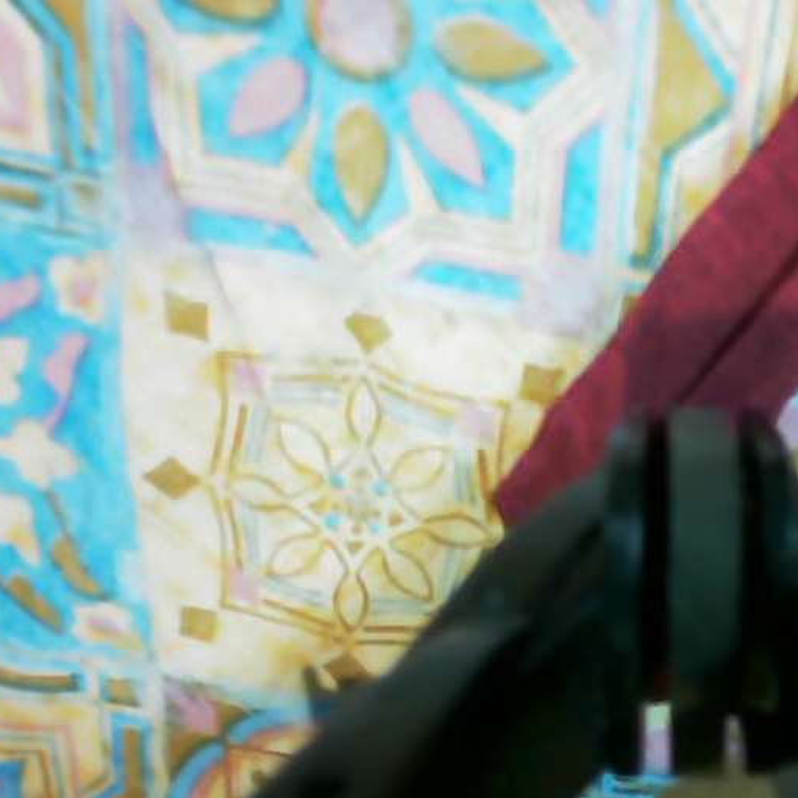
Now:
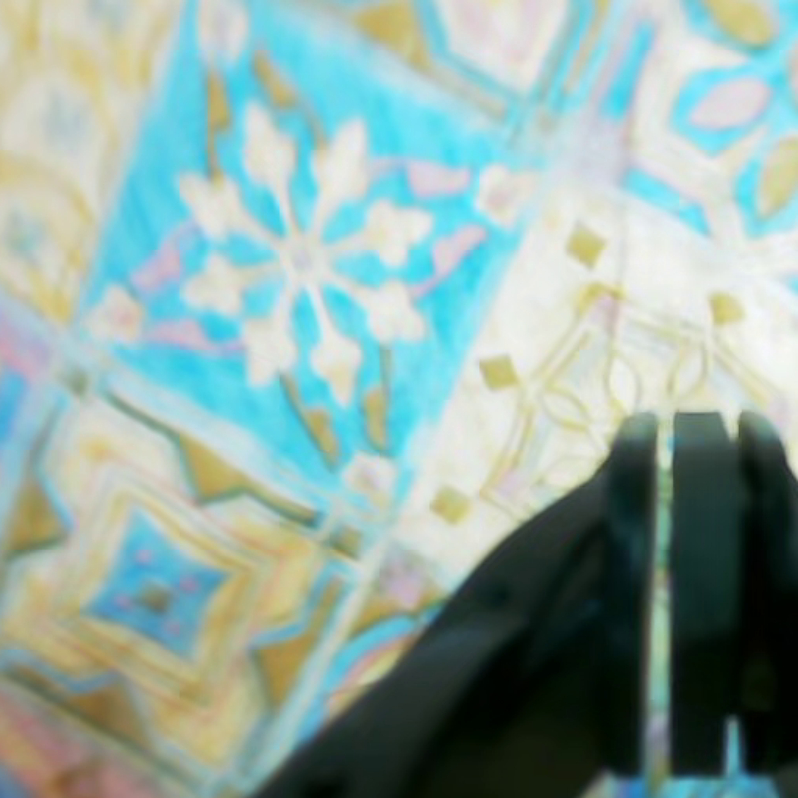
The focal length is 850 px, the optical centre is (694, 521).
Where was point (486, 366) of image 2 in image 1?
[154, 477]
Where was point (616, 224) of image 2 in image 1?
[208, 280]
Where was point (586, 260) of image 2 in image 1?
[196, 331]
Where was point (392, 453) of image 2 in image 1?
[111, 595]
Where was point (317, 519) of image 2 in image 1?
[77, 681]
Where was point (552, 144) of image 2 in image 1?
[104, 213]
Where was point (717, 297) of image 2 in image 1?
[354, 320]
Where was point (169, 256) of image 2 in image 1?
out of view
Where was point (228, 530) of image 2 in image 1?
out of view
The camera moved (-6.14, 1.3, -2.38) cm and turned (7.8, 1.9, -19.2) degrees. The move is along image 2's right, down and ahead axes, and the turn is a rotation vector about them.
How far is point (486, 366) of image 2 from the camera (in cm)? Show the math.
In image 1: (154, 477)
Lens distortion: small
Without the rotation = (154, 477) rotated by (-7.8, -1.9, 19.2) degrees = (147, 409)
Disparity in x = 147 - 486 = -339 px
Pixels from centre = 147 - 694 = -547 px
Depth = (focal length * move right - pixels from centre * move ahead) / disparity = (850 * (-6.14) - (-547) * (-2.38)) / (-339) = (-5219 - 1301.86) / (-339) = -6520.86 / (-339) = 19.2 cm
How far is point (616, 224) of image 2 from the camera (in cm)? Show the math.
In image 1: (208, 280)
Lens distortion: small
Without the rotation = (208, 280) rotated by (-7.8, -1.9, 19.2) degrees = (277, 250)
Disparity in x = 277 - 616 = -339 px
Pixels from centre = 277 - 694 = -417 px
Depth = (focal length * move right - pixels from centre * move ahead) / disparity = (850 * (-6.14) - (-417) * (-2.38)) / (-339) = (-5219 - 992.46) / (-339) = -6211.46 / (-339) = 18.3 cm
